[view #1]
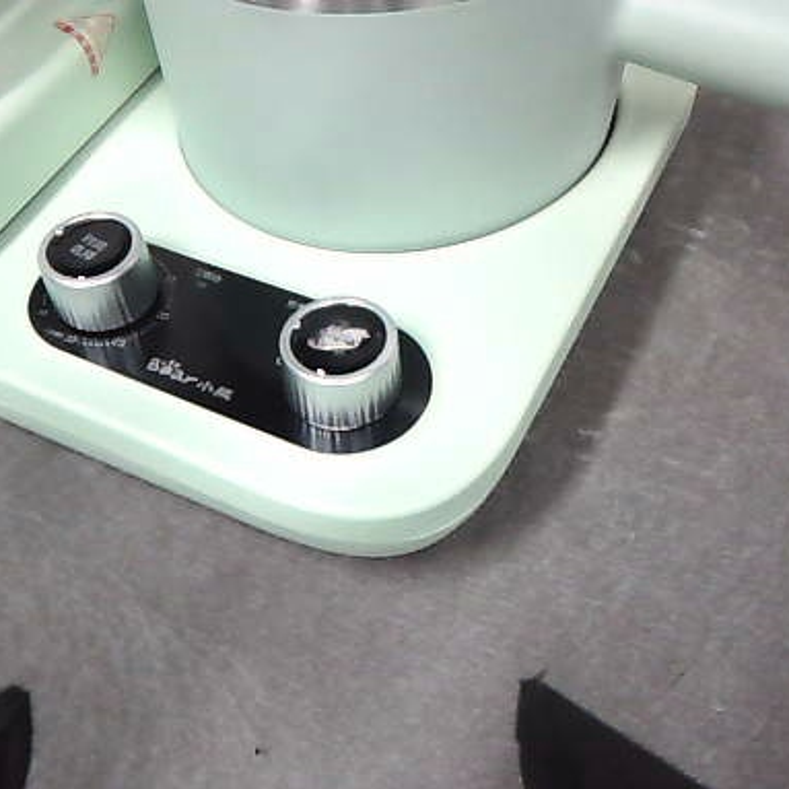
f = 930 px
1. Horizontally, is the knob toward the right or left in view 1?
Left.
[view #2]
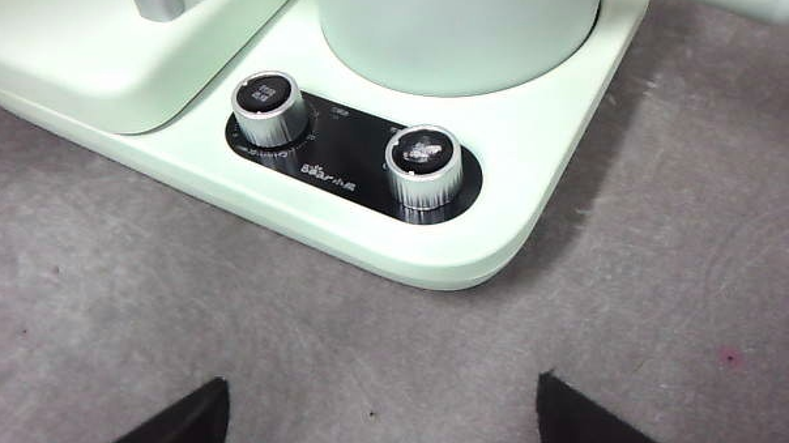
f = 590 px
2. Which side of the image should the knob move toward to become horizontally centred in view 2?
Right.
